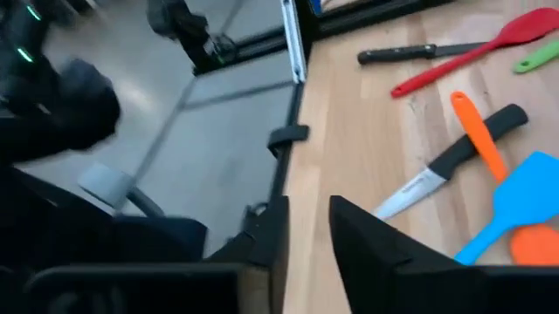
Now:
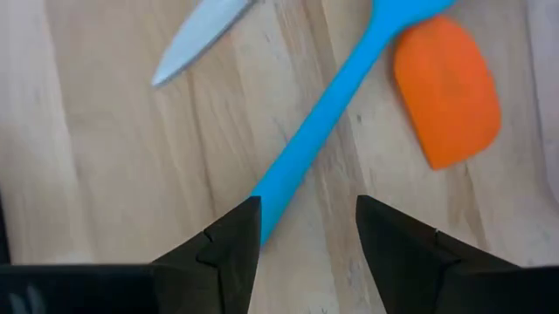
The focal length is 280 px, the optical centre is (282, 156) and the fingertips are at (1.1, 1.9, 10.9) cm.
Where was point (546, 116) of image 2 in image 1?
out of view
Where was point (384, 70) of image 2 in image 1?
[504, 249]
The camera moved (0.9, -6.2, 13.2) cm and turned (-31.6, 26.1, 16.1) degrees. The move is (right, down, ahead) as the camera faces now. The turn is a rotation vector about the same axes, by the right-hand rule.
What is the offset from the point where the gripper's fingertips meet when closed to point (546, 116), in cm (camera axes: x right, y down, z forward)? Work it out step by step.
Same point in image 1: out of view, so can't triangulate
Estimated depth ≈ 11.5 cm
Right of the camera ≈ 11.0 cm
Down from the camera ≈ -1.7 cm
From the fingertips = (right, down, depth) - fingertips = (11.0, -1.7, 11.5) - (1.1, 1.9, 10.9) = (9.9, -3.6, 0.6) cm
Would the fingertips close on that exact spot? no
